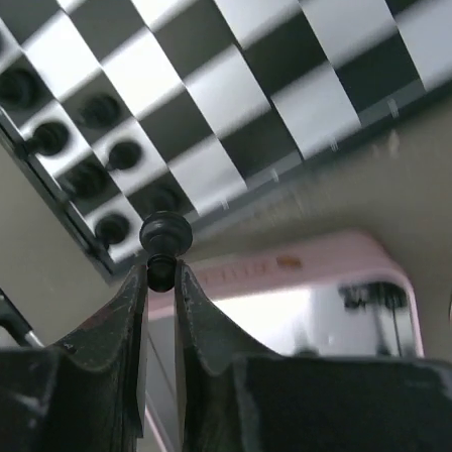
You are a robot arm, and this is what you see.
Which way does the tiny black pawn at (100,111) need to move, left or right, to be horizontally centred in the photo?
right

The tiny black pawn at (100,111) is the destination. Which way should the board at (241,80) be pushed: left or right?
left

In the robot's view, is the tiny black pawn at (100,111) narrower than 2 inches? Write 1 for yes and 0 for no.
1

